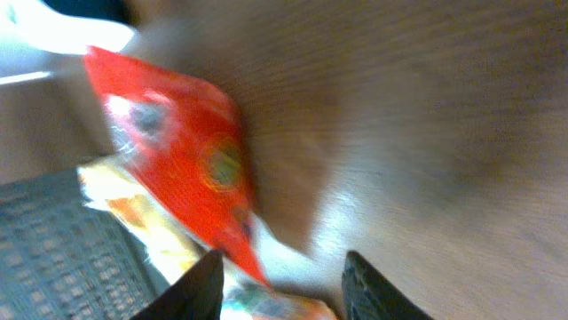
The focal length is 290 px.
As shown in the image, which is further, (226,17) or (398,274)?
(226,17)

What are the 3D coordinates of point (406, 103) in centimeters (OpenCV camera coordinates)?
(4.1, -1.8, 9.5)

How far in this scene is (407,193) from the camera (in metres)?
0.107

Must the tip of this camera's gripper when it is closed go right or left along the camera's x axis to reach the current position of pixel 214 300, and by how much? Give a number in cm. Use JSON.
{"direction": "left", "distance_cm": 1.9}

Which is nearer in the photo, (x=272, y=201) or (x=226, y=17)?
(x=226, y=17)

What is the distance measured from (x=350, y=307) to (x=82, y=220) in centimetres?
60.4

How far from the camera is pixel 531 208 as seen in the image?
0.079 m

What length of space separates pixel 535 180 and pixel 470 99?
0.089 feet

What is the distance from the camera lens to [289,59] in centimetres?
12.6

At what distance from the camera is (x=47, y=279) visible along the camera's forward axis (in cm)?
49.6

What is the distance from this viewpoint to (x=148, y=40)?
23.4 cm

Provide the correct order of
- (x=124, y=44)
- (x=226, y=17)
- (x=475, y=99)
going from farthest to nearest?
(x=124, y=44) > (x=226, y=17) > (x=475, y=99)

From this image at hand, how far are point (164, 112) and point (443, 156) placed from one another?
13.3cm

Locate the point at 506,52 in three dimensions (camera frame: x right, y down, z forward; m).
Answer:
(0.056, -0.026, 0.071)

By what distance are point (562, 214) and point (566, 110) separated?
0.091 ft

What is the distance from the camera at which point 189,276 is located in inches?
2.86

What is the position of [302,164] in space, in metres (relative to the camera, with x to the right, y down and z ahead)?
(0.010, 0.003, 0.146)

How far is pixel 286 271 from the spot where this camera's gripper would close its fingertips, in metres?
0.116

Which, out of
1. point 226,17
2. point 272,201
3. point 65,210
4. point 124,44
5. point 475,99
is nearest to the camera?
point 475,99

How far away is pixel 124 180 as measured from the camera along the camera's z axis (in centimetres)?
33.4

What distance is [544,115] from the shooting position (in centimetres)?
7.0

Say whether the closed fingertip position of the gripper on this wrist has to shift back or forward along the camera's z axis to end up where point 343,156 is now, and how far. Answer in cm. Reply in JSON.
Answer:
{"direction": "forward", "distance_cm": 2.9}

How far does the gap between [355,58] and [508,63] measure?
4.5 cm

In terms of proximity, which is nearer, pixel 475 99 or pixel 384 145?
pixel 475 99

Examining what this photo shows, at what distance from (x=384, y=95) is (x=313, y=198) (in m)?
0.068

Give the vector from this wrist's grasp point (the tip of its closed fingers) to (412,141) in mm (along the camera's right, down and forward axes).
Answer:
(45, -41, 3)

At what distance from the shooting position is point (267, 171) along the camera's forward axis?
0.172 metres
